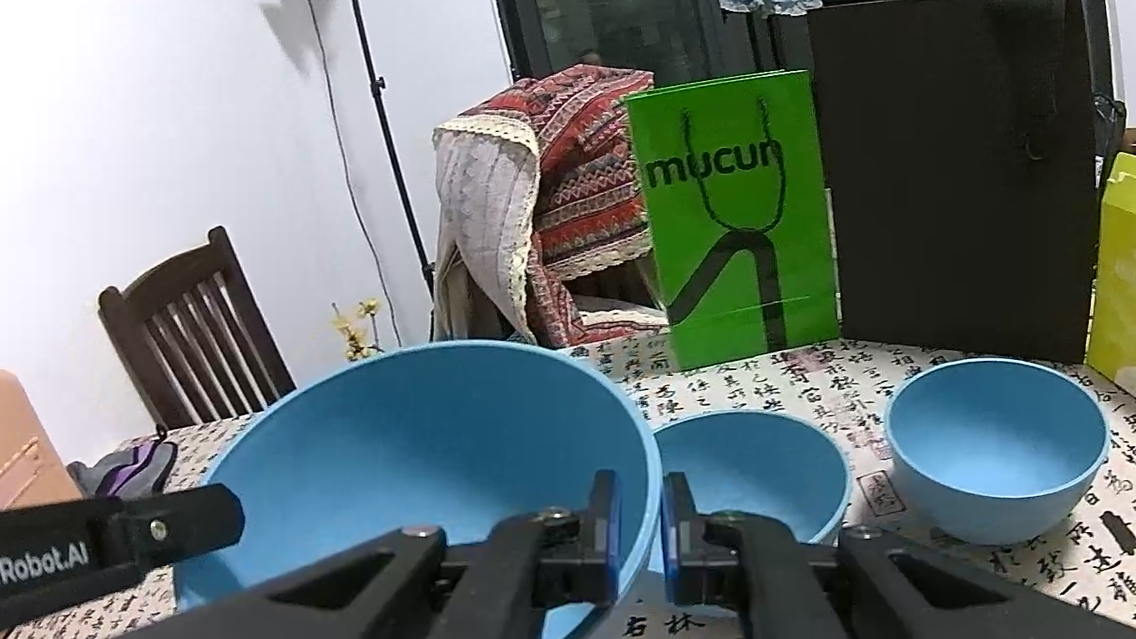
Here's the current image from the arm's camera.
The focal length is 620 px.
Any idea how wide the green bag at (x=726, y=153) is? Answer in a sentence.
The green bag at (x=726, y=153) has a width of 6.7 in.
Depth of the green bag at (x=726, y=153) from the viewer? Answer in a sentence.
The picture puts the green bag at (x=726, y=153) at a depth of 21.6 in.
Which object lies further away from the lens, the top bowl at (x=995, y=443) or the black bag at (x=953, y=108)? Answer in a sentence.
Of the top bowl at (x=995, y=443) and the black bag at (x=953, y=108), the one with the larger depth is the black bag.
